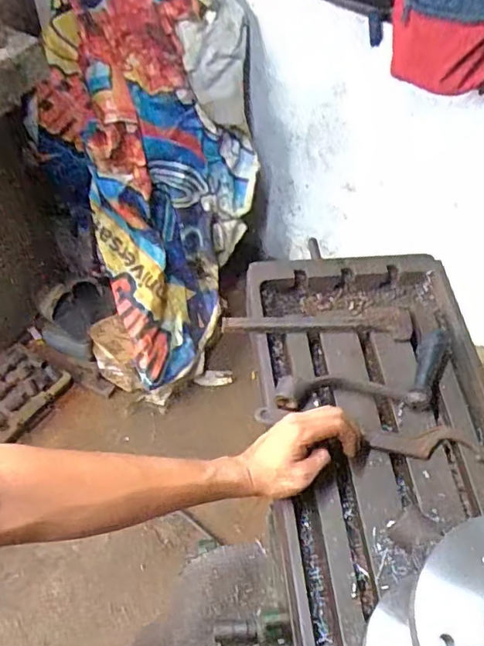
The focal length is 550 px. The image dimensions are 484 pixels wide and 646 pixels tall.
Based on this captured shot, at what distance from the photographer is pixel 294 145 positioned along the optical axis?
1.756 metres

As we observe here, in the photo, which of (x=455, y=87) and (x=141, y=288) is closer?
(x=455, y=87)

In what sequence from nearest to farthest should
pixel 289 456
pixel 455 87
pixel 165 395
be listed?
pixel 289 456 → pixel 455 87 → pixel 165 395

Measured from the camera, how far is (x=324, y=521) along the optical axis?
527 millimetres

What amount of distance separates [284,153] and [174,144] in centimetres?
36.4

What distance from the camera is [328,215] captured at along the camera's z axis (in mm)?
1771

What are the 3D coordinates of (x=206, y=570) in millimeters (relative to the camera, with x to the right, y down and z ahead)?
(-47, 321, 666)

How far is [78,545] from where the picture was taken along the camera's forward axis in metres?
1.387

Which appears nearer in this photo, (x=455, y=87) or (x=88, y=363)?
(x=455, y=87)

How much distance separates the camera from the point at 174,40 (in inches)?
60.62

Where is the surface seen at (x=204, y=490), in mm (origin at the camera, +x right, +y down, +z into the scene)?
(-36, 159, 501)

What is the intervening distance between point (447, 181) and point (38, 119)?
1.088m

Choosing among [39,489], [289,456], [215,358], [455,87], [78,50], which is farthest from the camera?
[215,358]

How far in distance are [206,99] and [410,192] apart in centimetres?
60.0

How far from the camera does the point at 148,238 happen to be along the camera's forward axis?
1.606m

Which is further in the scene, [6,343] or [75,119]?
[6,343]

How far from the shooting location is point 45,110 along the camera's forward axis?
155.3cm

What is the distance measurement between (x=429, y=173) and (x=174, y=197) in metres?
0.694

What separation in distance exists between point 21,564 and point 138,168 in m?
1.067

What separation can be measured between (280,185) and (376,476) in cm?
140.6

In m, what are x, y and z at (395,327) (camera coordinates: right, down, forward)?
(0.189, 0.011, 0.689)

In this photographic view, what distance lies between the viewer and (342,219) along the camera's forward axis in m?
1.746

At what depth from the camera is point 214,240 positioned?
68.72 inches
